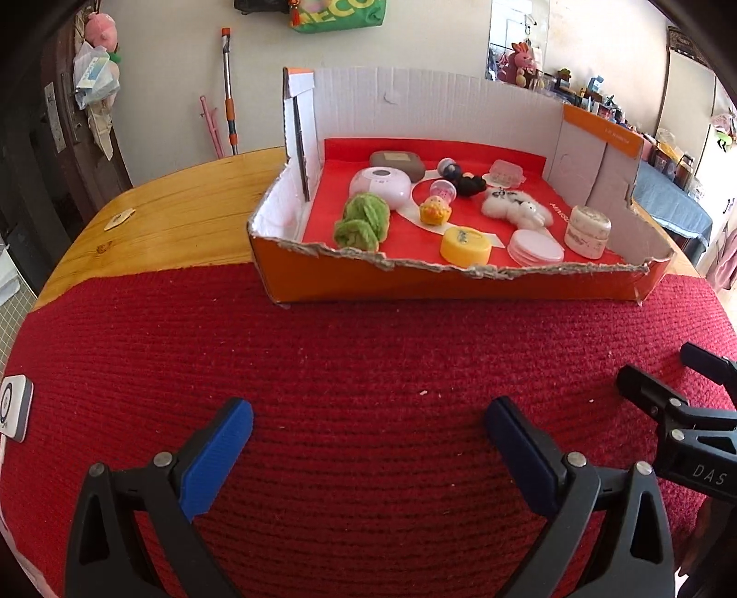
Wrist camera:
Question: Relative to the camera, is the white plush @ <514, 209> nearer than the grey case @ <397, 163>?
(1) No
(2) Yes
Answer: (2)

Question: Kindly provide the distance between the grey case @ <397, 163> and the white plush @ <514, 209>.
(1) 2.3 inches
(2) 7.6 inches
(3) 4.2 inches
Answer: (3)

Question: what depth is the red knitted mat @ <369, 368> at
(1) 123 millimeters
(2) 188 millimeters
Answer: (1)

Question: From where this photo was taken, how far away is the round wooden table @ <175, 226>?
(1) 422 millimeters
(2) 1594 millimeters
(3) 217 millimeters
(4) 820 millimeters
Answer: (3)

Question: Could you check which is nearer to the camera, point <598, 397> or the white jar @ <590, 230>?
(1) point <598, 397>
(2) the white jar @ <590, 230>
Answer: (1)

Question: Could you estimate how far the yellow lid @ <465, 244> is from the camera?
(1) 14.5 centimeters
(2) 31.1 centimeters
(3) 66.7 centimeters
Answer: (1)

